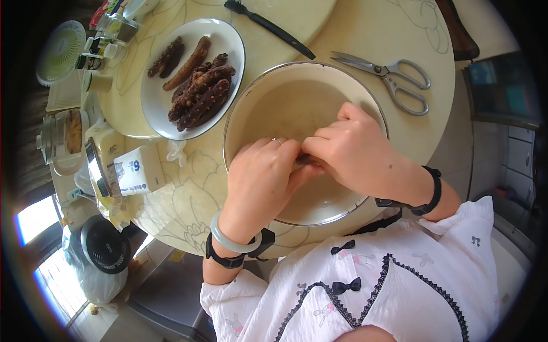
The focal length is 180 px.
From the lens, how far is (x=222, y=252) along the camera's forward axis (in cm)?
21.3

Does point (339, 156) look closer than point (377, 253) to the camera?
Yes

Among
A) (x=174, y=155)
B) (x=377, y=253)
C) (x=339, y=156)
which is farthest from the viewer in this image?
(x=174, y=155)

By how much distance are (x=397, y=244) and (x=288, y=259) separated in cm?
18.4

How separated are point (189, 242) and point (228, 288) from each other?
0.596 feet

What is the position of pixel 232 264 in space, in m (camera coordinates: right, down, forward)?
(-0.069, 0.139, 0.220)

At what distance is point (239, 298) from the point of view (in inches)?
9.19

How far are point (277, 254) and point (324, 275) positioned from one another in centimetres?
15.5

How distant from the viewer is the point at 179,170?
313mm

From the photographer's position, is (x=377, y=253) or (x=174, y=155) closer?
(x=377, y=253)

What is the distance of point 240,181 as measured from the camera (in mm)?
186

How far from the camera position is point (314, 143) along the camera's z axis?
189 mm

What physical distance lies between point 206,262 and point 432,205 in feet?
1.220

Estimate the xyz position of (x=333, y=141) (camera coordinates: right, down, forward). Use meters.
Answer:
(0.054, -0.027, 0.171)

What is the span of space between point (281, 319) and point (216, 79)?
1.045 feet

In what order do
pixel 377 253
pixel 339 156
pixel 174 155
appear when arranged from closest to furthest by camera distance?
1. pixel 339 156
2. pixel 377 253
3. pixel 174 155

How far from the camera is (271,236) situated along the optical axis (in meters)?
0.262

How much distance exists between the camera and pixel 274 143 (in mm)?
203

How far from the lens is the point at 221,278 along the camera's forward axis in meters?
0.255

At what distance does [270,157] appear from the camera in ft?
0.599

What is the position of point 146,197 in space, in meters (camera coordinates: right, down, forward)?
(-0.336, 0.073, 0.340)

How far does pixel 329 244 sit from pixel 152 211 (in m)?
0.413
